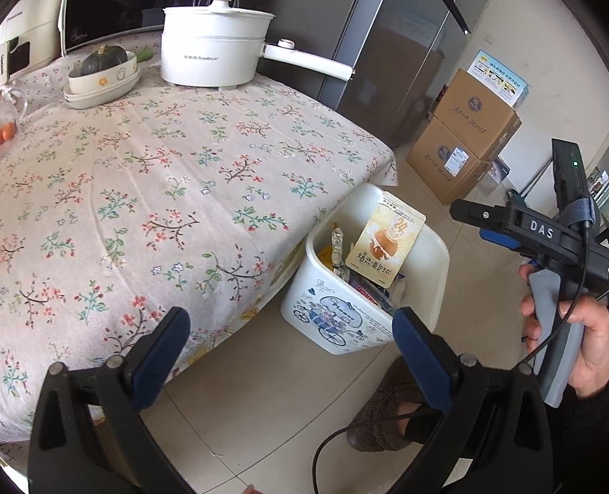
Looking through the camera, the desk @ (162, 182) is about 22.7 cm away.
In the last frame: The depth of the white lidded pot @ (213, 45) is 29.2 cm.
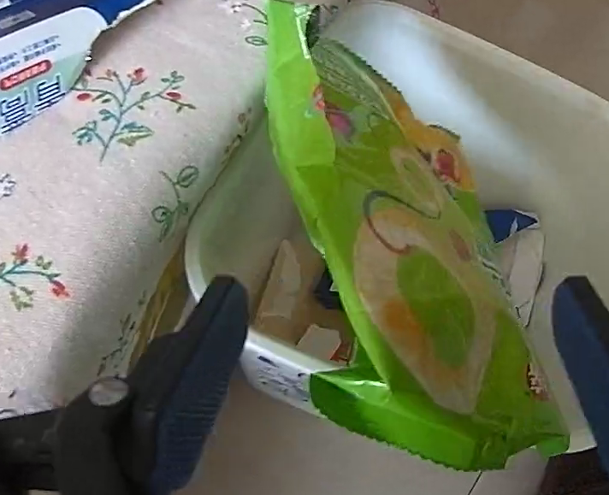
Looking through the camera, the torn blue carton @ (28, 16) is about 17.0 cm away.
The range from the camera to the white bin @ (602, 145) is 29.9 cm.
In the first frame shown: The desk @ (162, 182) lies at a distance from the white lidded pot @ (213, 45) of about 29.2 cm.
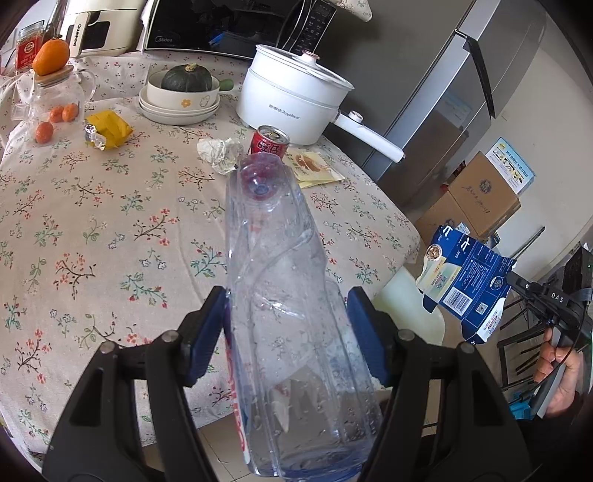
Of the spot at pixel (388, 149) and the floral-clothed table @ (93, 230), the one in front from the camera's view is the floral-clothed table @ (93, 230).
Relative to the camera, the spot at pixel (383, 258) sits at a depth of 35.7 cm.
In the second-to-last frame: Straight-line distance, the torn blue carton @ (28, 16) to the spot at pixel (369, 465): 41.9 cm.
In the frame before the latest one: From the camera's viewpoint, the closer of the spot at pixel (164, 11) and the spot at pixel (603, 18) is the spot at pixel (164, 11).
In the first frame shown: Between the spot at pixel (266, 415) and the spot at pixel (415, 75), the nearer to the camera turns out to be the spot at pixel (266, 415).
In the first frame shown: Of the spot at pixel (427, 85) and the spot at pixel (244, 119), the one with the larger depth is the spot at pixel (427, 85).
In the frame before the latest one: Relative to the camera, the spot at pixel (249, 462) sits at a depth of 42.8 cm.
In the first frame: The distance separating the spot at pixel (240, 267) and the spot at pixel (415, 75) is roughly 92.8 cm.
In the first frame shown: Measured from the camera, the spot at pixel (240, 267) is 20.6 cm away.
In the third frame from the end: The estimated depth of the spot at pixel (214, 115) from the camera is 32.6 cm.
